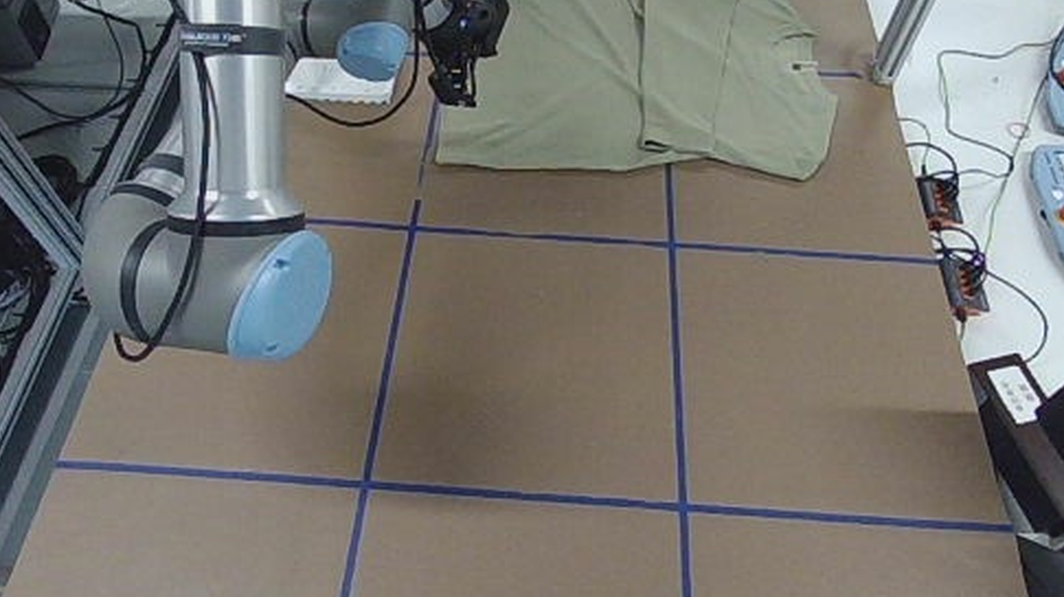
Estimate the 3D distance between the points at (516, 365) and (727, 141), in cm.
53.0
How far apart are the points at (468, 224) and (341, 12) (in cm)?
41.4
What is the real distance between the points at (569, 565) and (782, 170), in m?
0.712
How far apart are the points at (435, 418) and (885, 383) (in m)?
0.611
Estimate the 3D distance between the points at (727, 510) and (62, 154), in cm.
211.1
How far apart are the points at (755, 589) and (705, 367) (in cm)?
29.1
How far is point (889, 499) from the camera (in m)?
1.010
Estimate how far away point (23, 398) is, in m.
1.891
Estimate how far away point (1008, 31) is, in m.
1.691
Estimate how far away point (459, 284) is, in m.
1.192
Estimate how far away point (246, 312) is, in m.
0.668
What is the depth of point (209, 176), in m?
0.669
